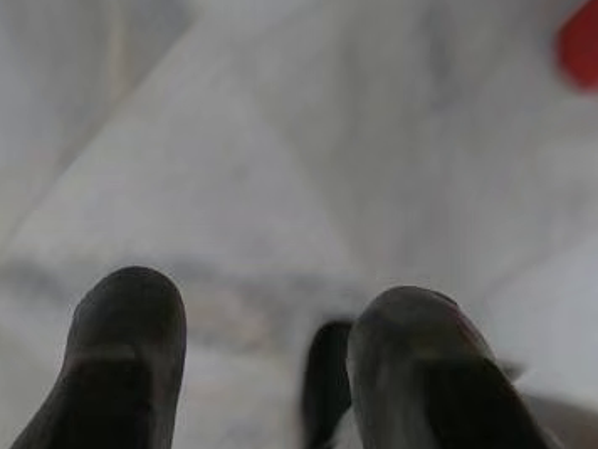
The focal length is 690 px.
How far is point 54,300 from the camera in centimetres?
62.9

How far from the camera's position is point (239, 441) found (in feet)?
2.03

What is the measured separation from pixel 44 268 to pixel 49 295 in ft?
0.09

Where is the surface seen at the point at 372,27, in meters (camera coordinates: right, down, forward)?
(0.065, -0.182, 0.667)

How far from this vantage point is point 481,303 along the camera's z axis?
0.64 m

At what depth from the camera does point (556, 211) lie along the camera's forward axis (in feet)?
2.15

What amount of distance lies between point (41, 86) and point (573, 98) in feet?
1.64

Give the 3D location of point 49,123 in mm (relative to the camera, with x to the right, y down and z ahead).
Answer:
(-241, -98, 646)

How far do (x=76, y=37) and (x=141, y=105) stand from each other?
93mm

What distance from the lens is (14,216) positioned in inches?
25.04

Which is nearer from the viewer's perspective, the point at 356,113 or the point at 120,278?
the point at 120,278

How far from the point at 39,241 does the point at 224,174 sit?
0.19m

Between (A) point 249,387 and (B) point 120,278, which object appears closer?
(B) point 120,278

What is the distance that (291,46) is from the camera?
0.66 meters

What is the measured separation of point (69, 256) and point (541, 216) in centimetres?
44.1

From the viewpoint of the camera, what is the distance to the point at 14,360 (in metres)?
0.62

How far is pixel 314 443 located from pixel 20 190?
368 mm

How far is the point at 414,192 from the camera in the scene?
65.1 centimetres

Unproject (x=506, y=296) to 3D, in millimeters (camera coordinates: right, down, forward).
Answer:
(187, 67, 645)

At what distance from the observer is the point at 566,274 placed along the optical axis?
0.65 metres
